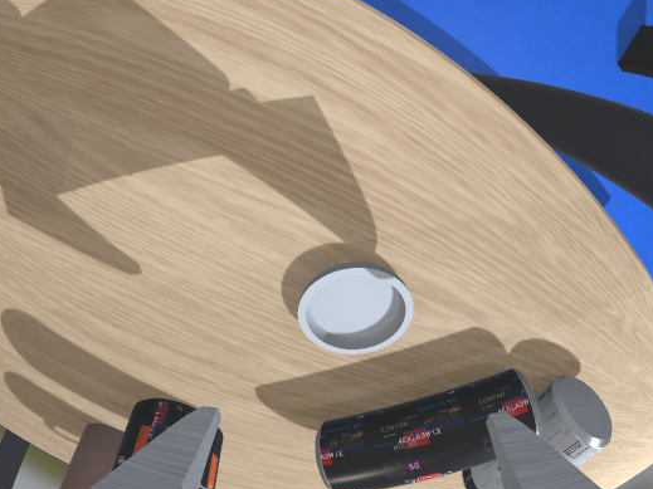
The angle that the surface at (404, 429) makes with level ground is 84°.
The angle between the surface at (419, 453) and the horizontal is 49°.
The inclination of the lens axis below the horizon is 60°.
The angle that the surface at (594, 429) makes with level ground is 90°.
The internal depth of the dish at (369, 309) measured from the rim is 0.7 cm.
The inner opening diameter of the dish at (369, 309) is 4.5 cm.
